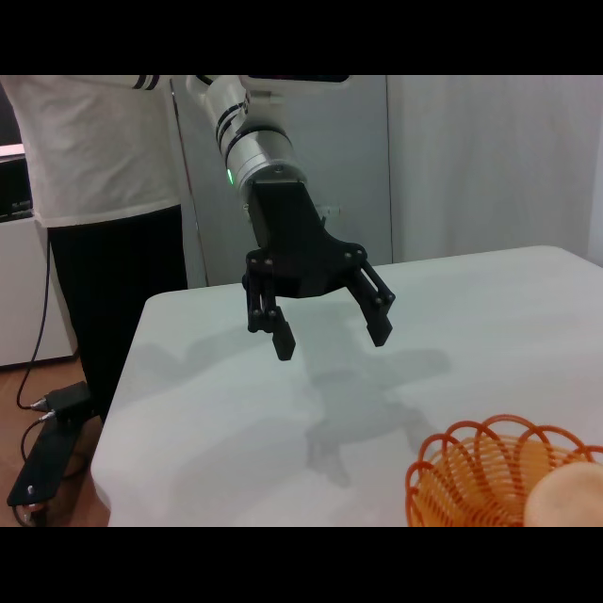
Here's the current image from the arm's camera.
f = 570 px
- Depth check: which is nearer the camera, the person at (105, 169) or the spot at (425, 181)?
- The person at (105, 169).
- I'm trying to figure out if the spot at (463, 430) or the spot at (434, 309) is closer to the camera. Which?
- The spot at (463, 430).
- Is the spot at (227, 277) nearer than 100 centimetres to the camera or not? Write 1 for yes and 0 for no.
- 0
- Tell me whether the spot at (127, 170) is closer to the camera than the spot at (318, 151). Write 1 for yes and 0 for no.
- 1
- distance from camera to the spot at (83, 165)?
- 95.9 centimetres.
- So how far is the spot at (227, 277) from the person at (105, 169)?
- 91.6 centimetres.
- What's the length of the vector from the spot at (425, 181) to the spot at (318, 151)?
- 39.4 centimetres.
